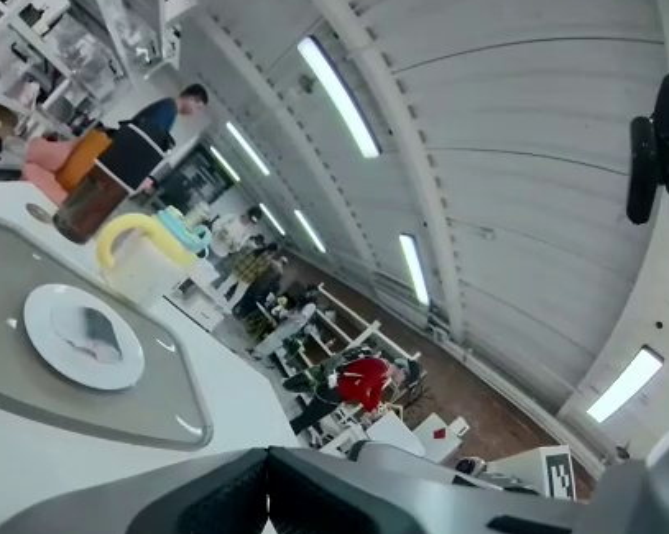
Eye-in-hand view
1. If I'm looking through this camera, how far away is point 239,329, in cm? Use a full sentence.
Measured from the camera, point 239,329 is 361.8cm away.
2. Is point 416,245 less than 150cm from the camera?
No.
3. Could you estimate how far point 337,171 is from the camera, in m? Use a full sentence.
The depth of point 337,171 is 3.842m.
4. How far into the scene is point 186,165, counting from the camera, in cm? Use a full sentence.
From the lens, point 186,165 is about 422.5cm away.
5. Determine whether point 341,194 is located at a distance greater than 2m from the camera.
Yes.
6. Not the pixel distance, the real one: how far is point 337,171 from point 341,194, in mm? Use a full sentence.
Point 341,194 lies at a distance from point 337,171 of about 472mm.
